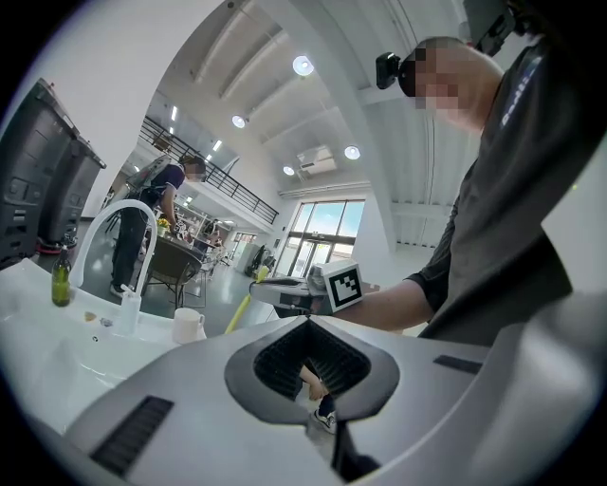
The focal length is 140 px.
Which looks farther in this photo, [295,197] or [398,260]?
[295,197]

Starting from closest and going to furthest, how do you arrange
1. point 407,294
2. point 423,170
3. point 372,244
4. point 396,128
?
point 407,294 → point 396,128 → point 423,170 → point 372,244

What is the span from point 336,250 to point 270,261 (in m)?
2.61

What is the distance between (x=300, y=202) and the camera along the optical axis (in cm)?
650.4

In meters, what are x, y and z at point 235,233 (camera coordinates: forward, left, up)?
(6.398, 3.313, 0.466)

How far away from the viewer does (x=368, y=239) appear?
162.04 inches

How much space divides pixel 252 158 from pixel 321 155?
3.04 meters

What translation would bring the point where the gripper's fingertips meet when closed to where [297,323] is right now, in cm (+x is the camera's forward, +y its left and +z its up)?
(-2.0, 1.4, -0.1)

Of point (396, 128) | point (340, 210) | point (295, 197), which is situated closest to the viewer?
point (396, 128)

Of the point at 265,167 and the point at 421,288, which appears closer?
the point at 421,288

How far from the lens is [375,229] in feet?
13.49

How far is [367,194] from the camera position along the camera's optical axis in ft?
15.35

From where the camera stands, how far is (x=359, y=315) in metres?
0.23

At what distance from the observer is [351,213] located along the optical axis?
5.10 m

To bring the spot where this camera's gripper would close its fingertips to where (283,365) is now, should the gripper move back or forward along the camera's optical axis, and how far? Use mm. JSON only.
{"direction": "back", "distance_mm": 39}

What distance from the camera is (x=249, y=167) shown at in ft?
17.95

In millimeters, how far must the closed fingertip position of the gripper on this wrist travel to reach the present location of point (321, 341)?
29

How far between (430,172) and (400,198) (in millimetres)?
755

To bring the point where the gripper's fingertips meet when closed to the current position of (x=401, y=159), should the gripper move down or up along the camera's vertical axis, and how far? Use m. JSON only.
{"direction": "up", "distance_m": 1.137}

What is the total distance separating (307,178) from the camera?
5994mm

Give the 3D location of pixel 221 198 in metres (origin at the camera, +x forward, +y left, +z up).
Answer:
(4.767, 3.128, 1.676)

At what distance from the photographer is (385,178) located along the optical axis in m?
1.77

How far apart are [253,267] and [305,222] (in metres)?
2.87

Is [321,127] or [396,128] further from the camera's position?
[321,127]

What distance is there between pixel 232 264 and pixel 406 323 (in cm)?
646.6

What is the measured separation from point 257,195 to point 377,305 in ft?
21.44

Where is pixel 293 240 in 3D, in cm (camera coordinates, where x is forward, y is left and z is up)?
(608.3, 51.1, 13.5)
